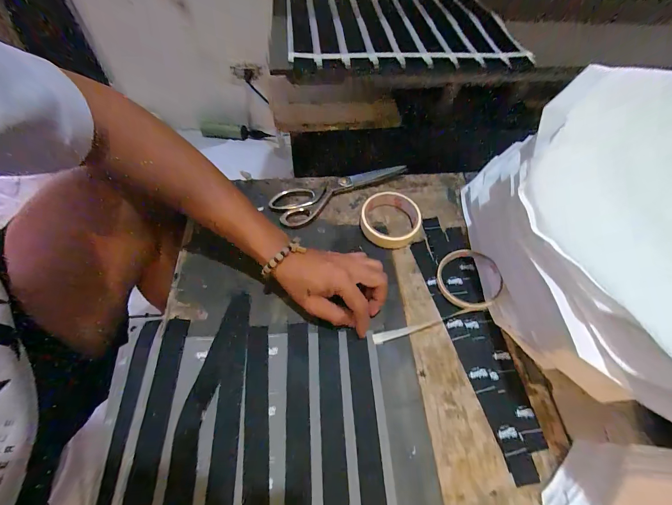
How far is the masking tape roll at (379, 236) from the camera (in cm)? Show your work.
Opposite edges: (359, 220), (421, 220)
Physical size across the view ≈ 9.4 cm
Size in pixels = 421 − 359 = 62 px
Focal length ≈ 290 px
Depth = focal length × physical size / size in pixels = 290 × 9.4 / 62 = 44.0 cm
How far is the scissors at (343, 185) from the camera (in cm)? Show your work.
Opposite edges: (268, 206), (406, 172)
Physical size across the view ≈ 23.0 cm
Size in pixels = √((406 − 268)² + (206 − 172)²) = 142 px
Depth = focal length × physical size / size in pixels = 290 × 23.0 / 142 = 47.0 cm
